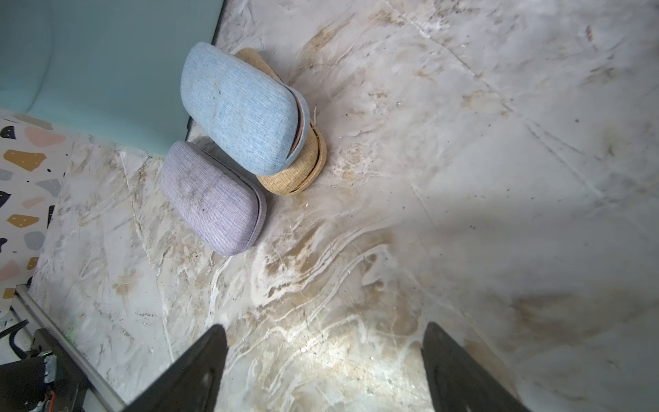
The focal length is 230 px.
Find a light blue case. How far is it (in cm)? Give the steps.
Location: (239, 103)
Edges: (219, 146), (261, 72)
Size in the image = sqrt((261 - 219)**2 + (146 - 72)**2) = 85 px
True size ~ 5.9 cm
Depth = focal length * true size / size in the image = 230 * 5.9 / 85 = 16.0 cm
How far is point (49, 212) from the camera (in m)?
0.524
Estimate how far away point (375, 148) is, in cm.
17.6
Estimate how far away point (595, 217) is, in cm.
11.5
